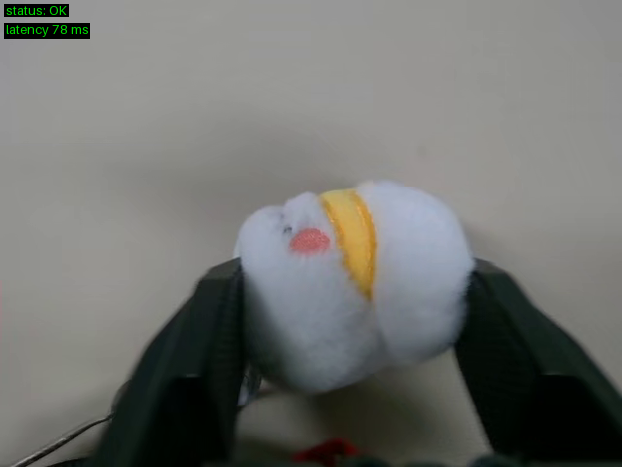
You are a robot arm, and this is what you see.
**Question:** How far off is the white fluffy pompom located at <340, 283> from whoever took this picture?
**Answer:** 78 mm

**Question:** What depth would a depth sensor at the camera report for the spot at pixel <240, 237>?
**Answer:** 92 mm

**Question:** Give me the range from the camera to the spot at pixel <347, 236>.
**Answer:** 80 mm

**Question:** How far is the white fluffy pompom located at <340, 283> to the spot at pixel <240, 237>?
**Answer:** 28 mm

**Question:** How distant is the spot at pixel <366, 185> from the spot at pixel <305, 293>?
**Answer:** 33 mm

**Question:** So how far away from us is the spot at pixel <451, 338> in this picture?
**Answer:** 82 mm

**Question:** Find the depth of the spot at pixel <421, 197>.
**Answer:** 93 mm

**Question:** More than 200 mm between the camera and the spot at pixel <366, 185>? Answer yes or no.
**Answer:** no

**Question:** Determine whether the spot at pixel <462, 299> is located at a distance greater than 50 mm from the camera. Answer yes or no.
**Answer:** yes

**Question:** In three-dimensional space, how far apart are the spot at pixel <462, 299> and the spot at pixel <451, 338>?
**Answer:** 9 mm

